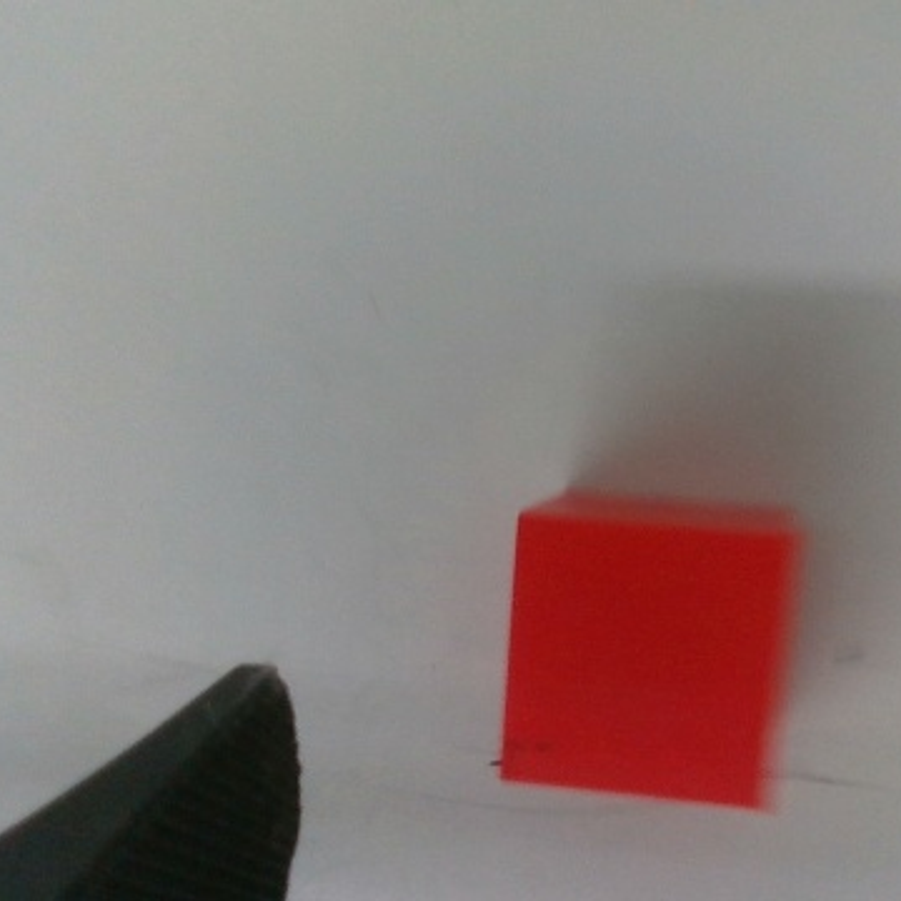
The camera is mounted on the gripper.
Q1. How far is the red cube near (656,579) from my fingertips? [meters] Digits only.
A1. 0.081

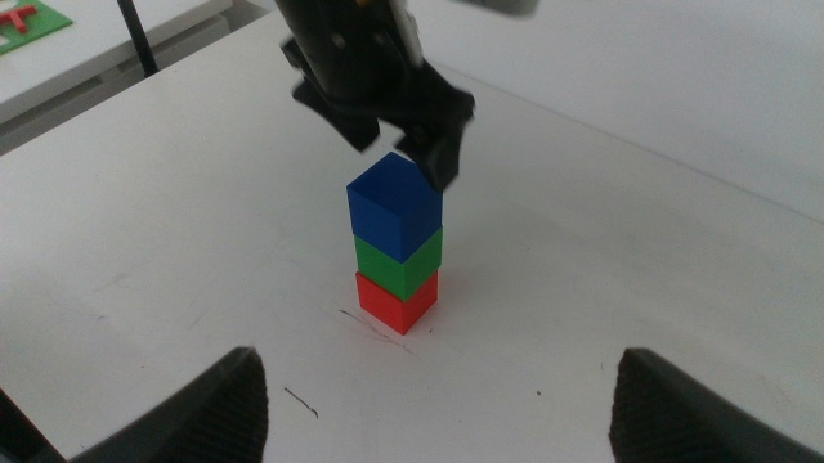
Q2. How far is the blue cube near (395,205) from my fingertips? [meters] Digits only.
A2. 0.270

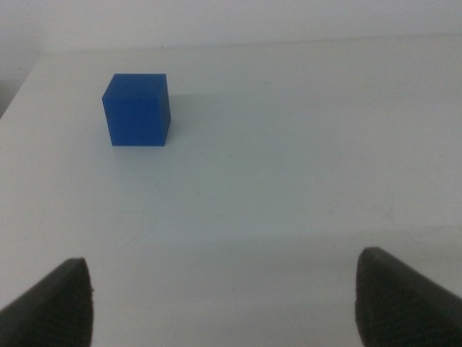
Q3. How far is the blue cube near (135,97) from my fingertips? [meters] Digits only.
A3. 0.271

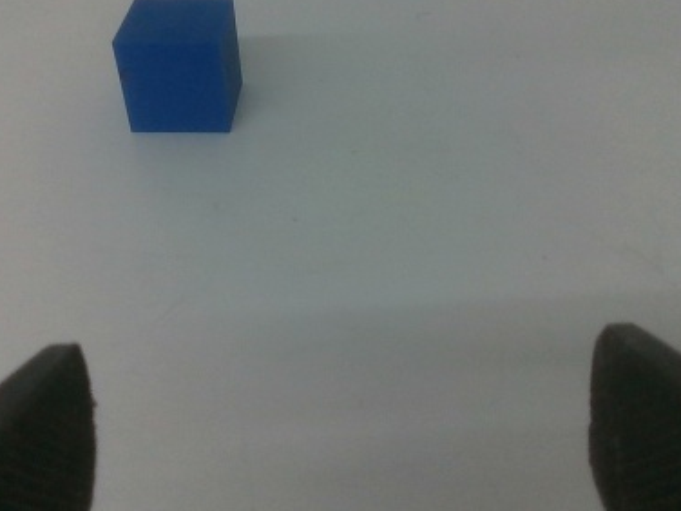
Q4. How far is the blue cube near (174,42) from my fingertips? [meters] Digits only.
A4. 0.271

